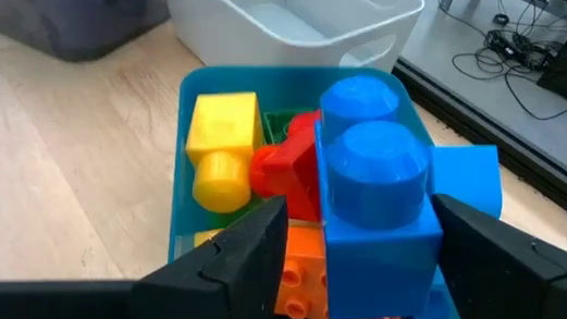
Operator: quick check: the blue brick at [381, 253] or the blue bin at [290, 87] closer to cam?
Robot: The closer one is the blue brick.
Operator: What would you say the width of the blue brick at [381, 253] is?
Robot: It measures about 3 centimeters.
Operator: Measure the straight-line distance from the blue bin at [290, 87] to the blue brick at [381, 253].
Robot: It comes to 14 centimeters.
